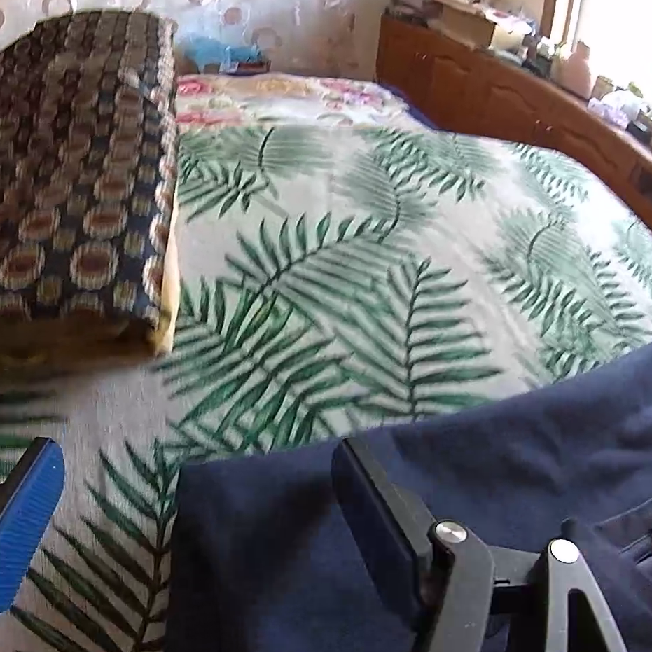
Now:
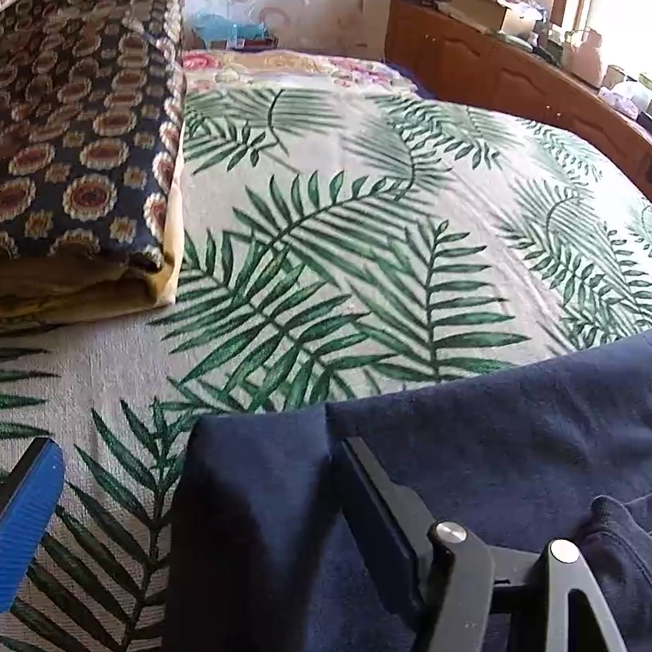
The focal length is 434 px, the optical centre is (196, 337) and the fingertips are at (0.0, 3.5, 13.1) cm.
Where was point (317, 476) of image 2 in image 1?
[303, 509]
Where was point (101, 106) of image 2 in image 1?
[101, 167]
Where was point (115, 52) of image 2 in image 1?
[112, 107]
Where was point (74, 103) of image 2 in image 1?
[75, 162]
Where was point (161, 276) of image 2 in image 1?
[159, 331]
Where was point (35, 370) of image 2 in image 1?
[45, 413]
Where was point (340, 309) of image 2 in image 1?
[324, 352]
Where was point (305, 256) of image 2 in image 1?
[292, 302]
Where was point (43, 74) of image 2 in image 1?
[44, 127]
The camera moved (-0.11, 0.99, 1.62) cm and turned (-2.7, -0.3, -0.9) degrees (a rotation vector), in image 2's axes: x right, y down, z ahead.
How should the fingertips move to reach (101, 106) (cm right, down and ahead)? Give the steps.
Match in image 1: (101, 167)
Lens distortion: too large to triangulate
Estimated depth ≈ 14.3 cm
Right of the camera ≈ -3.5 cm
Down from the camera ≈ -8.6 cm
Offset = (right, down, depth) - fingertips = (-3.5, -8.6, 14.3) - (0.0, 3.5, 13.1) = (-3.5, -12.1, 1.2) cm
Would the fingertips close on that exact spot? no
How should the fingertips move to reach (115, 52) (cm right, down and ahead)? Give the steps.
Match in image 1: (112, 107)
Lens distortion: too large to triangulate
Estimated depth ≈ 16.7 cm
Right of the camera ≈ -3.7 cm
Down from the camera ≈ -13.2 cm
Offset = (right, down, depth) - fingertips = (-3.7, -13.2, 16.7) - (0.0, 3.5, 13.1) = (-3.7, -16.7, 3.6) cm
Would the fingertips close on that exact spot? no
